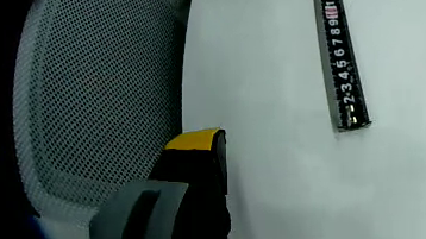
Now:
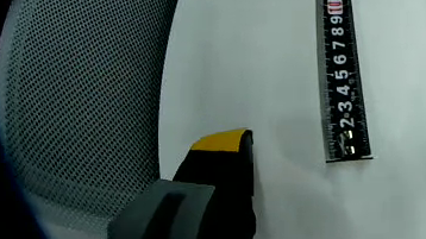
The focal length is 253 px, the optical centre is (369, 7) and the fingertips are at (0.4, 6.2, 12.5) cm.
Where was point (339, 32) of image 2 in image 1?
[337, 32]
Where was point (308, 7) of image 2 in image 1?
[307, 12]
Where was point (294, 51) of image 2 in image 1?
[300, 51]
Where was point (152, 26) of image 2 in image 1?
[163, 33]
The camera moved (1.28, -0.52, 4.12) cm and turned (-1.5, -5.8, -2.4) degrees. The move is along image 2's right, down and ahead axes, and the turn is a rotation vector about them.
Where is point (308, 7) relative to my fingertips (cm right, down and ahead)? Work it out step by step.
In image 1: (307, 12)
Lens distortion: small
With the camera's turn undone = (307, 12) rotated by (1.5, 5.8, 2.4) degrees = (334, 3)
Disparity in x = 334 - 308 = 26 px
Pixels from centre = 334 - 369 = -35 px
Depth = (focal length * move right - pixels from centre * move ahead) / disparity = (253 * 1.28 - (-35) * 4.12) / 26 = (323.84 - (-144.2)) / 26 = 468.04 / 26 = 18.0 cm
Right of the camera = (x - centre x) * depth / focal length = (308 - 369) * 18.0 / 253 = -4.3 cm
Down from the camera = (y - centre y) * depth / focal length = (7 - 7) * 18.0 / 253 = 0.0 cm
From the fingertips = (right, down, depth) - fingertips = (-4.3, 0.0, 18.0) - (0.4, 6.2, 12.5) = (-4.7, -6.2, 5.5) cm
Is that point where the fingertips would close? no
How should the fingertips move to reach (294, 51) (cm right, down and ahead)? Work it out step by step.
In image 1: (300, 51)
Lens distortion: small
With the camera's turn undone = (300, 51) rotated by (1.5, 5.8, 2.4) degrees = (325, 41)
Disparity in x = 325 - 294 = 31 px
Pixels from centre = 325 - 369 = -44 px
Depth = (focal length * move right - pixels from centre * move ahead) / disparity = (253 * 1.28 - (-44) * 4.12) / 31 = (323.84 - (-181.28)) / 31 = 505.12 / 31 = 16.3 cm
Right of the camera ≈ -5.0 cm
Down from the camera ≈ 3.0 cm
From the fingertips = (right, down, depth) - fingertips = (-5.0, 3.0, 16.3) - (0.4, 6.2, 12.5) = (-5.4, -3.2, 3.8) cm
Is that point where the fingertips would close? no
